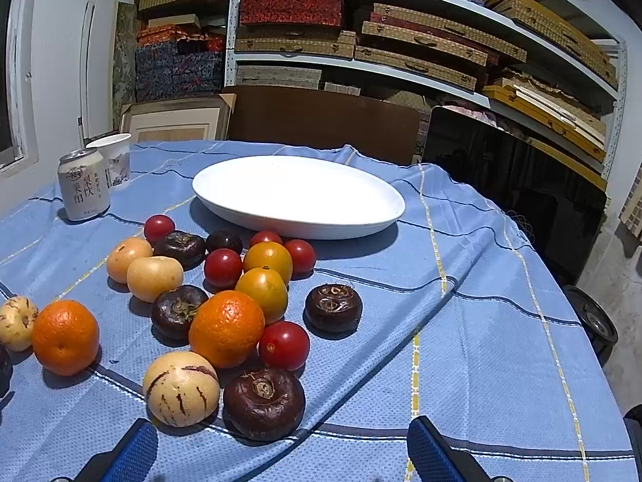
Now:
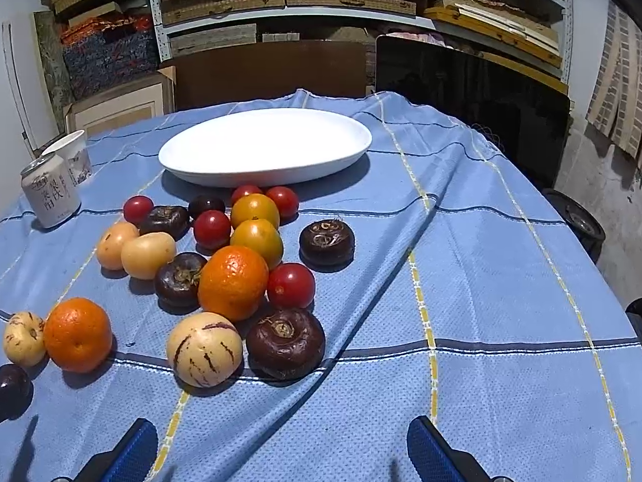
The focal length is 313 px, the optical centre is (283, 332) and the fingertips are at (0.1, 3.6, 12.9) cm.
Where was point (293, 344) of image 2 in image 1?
[269, 406]
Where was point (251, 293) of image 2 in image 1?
[240, 344]
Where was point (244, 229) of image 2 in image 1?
[252, 277]
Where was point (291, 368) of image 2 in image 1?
[262, 430]
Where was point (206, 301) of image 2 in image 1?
[194, 341]
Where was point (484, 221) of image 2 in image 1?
[499, 313]
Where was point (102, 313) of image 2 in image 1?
[93, 323]
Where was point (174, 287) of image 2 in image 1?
[169, 317]
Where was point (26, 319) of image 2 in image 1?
[22, 305]
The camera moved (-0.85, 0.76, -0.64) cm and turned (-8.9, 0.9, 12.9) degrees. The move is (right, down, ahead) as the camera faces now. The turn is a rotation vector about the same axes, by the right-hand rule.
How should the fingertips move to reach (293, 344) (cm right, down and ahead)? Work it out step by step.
In image 1: (269, 406)
Lens distortion: small
With the camera's turn undone = (269, 406) rotated by (8.9, -0.9, -12.9) degrees = (276, 358)
Parallax in x = 276 - 293 = -17 px
Pixels from centre = 276 - 283 = -7 px
Depth = (focal length · move right - pixels from centre · move ahead) / parallax = (313 · (-0.85) - (-7) · (-0.64)) / (-17) = (-266.05 - 4.48) / (-17) = -270.53 / (-17) = 15.9 cm
Right of the camera = (x - centre x) · depth / focal length = (293 - 283) · 15.9 / 313 = 0.5 cm
Down from the camera = (y - centre y) · depth / focal length = (344 - 332) · 15.9 / 313 = 0.6 cm
Offset = (right, down, depth) - fingertips = (0.5, 0.6, 15.9) - (0.1, 3.6, 12.9) = (0.4, -3.0, 3.0) cm
Between the fingers? no
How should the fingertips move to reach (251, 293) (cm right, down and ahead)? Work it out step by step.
In image 1: (240, 344)
Lens distortion: small
With the camera's turn undone = (240, 344) rotated by (8.9, -0.9, -12.9) degrees = (233, 306)
Parallax in x = 233 - 251 = -18 px
Pixels from centre = 233 - 283 = -50 px
Depth = (focal length · move right - pixels from centre · move ahead) / parallax = (313 · (-0.85) - (-50) · (-0.64)) / (-18) = (-266.05 - 32) / (-18) = -298.05 / (-18) = 16.6 cm
Right of the camera = (x - centre x) · depth / focal length = (251 - 283) · 16.6 / 313 = -1.7 cm
Down from the camera = (y - centre y) · depth / focal length = (293 - 332) · 16.6 / 313 = -2.1 cm
Offset = (right, down, depth) - fingertips = (-1.7, -2.1, 16.6) - (0.1, 3.6, 12.9) = (-1.8, -5.7, 3.7) cm
Between the fingers? no
